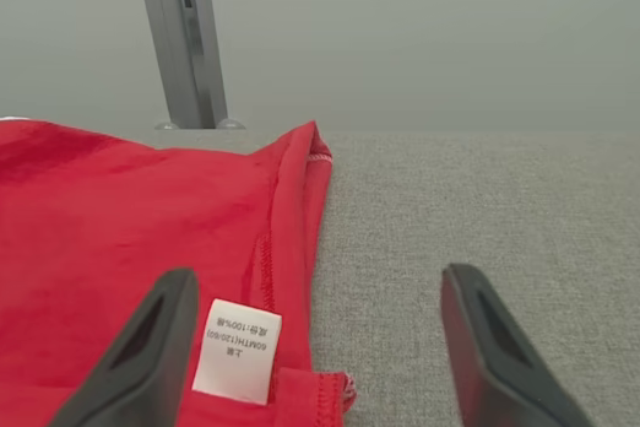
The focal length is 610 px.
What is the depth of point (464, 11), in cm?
61.9
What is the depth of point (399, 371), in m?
0.220
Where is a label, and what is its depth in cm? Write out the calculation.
Position in the image: (239, 350)
Opposite edges: (229, 397), (248, 307)
Apparent span = √((248 - 229)² + (397 - 307)²) = 92 px
Real span ≈ 2.9 cm
Depth = focal length · real span / apparent span = 610 · 2.9 / 92 = 19.2 cm
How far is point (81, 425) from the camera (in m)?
0.071
